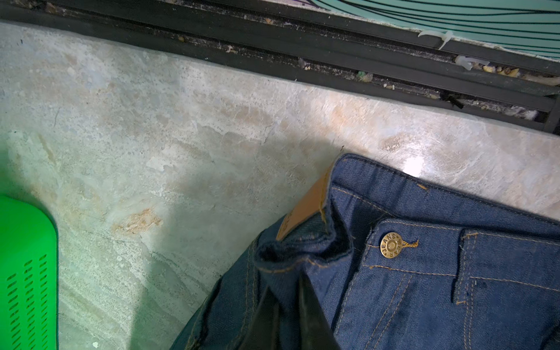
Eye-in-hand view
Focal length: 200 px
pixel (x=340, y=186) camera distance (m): 0.164
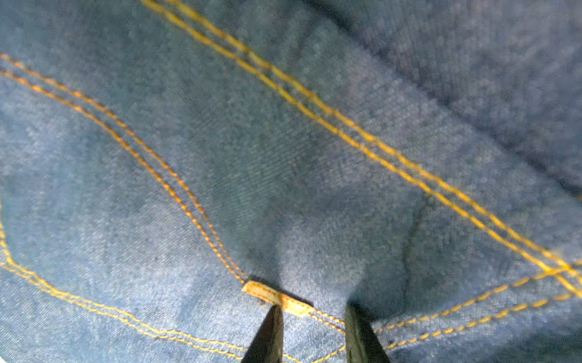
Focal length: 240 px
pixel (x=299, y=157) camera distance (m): 0.067
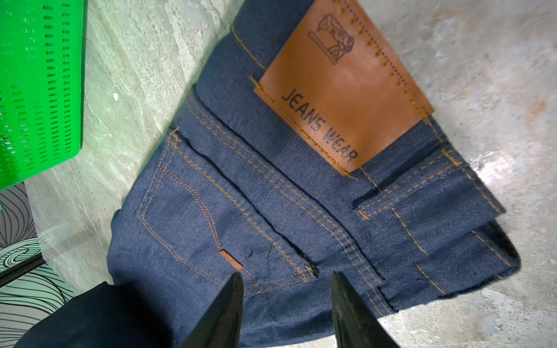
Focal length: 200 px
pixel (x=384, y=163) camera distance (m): 0.107
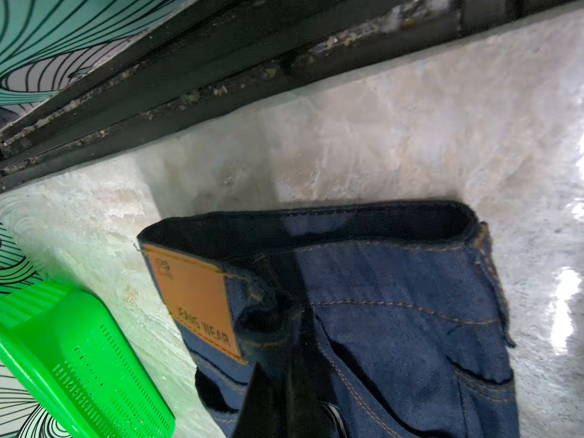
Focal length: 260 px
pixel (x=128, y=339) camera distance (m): 0.392
